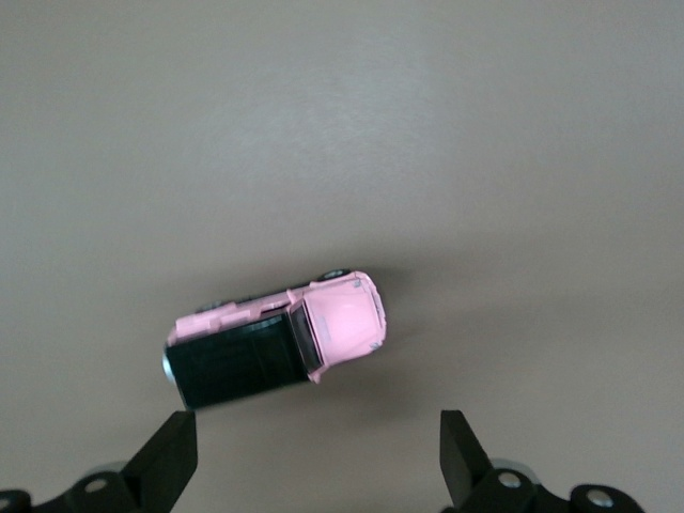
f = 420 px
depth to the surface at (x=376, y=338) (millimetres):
245
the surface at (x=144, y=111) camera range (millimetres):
245
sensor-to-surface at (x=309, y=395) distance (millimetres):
277
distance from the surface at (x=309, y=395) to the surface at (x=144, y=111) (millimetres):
206
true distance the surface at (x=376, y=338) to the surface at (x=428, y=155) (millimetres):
116
